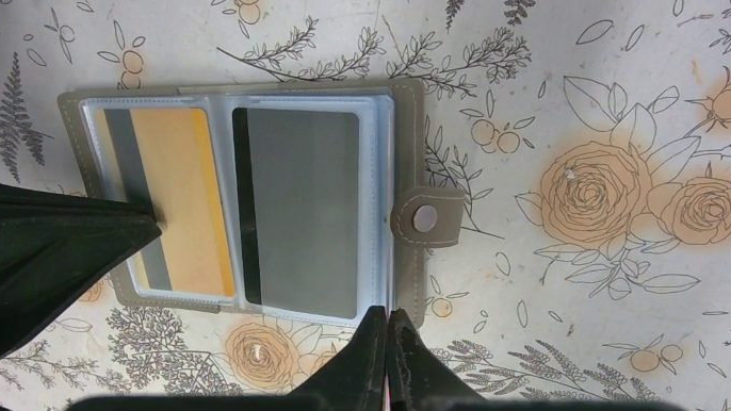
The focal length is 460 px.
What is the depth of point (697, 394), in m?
0.197
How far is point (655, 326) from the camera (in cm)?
19.0
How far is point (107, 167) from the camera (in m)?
0.208
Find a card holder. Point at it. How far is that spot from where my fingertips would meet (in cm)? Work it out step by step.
Where the fingertips would meet: at (388, 317), depth ≈ 14.9 cm
Card holder: at (275, 169), depth ≈ 18.3 cm
Forward = object depth − fingertip depth = 18.3 − 14.9 = 3.4 cm
Right of the fingertips ≈ -4.5 cm
Down from the fingertips ≈ -5.5 cm
Total distance = √(forward² + right² + down²) = √(3.4² + (-4.5)² + (-5.5)²) = 7.9 cm
